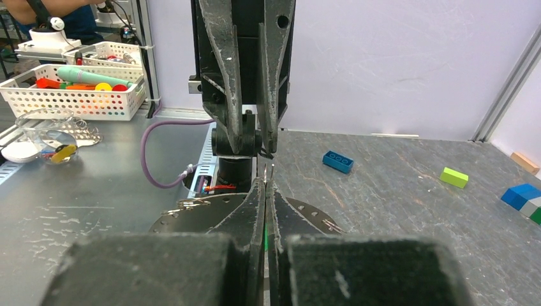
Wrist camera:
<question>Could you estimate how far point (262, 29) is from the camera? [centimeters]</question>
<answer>16.6 centimeters.</answer>
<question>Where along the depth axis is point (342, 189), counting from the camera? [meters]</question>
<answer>0.577 meters.</answer>
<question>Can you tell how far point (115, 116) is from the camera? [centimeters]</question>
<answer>70.1 centimeters.</answer>
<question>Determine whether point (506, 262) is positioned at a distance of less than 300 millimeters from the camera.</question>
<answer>Nope.</answer>
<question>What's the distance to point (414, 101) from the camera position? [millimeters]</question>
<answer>819 millimeters.</answer>
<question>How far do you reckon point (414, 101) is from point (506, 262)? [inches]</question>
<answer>19.6 inches.</answer>
